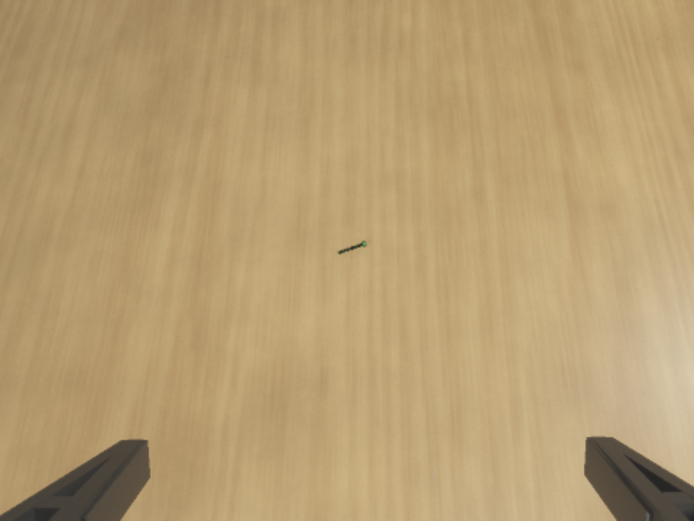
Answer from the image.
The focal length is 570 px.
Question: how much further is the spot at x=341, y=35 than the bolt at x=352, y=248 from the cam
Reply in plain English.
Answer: Around 9.0 cm, I think.

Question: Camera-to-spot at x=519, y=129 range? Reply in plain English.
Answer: Around 43.8 cm.

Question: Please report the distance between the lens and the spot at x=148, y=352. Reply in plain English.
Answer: Around 38.8 cm.

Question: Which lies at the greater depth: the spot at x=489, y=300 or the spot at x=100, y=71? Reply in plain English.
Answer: I'd go with the spot at x=100, y=71.

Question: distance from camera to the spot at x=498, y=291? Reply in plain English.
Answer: Somewhere near 38.4 cm.

